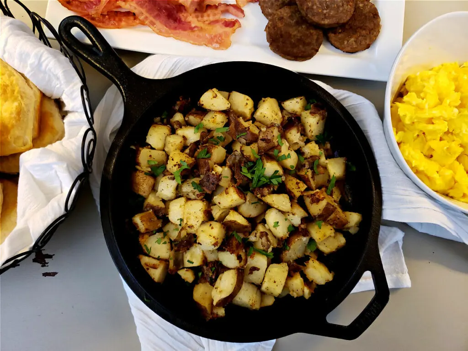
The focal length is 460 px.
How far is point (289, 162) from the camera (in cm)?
43.7
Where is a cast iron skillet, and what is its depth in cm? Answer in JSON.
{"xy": [173, 287], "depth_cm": 44.2}
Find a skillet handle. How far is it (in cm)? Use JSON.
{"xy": [111, 66], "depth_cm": 43.9}
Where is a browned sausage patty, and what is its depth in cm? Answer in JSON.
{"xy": [293, 35], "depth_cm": 50.3}
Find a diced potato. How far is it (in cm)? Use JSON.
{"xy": [274, 279], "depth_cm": 41.5}
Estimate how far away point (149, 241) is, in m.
0.435
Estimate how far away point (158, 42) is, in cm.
52.0
